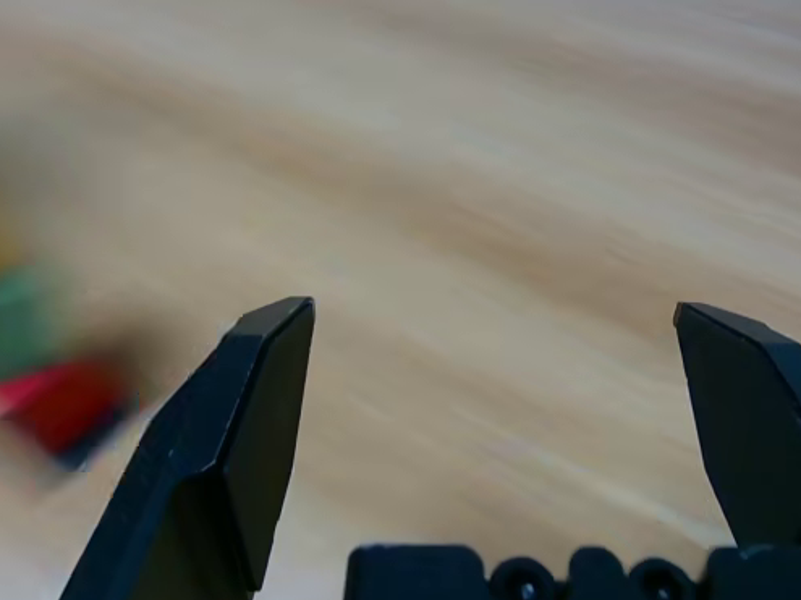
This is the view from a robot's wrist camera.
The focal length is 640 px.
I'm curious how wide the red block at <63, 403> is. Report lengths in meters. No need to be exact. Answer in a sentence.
The red block at <63, 403> is approximately 0.05 m in width.
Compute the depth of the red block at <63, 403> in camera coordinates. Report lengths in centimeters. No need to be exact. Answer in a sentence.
The red block at <63, 403> appears at a camera distance of 26 cm.
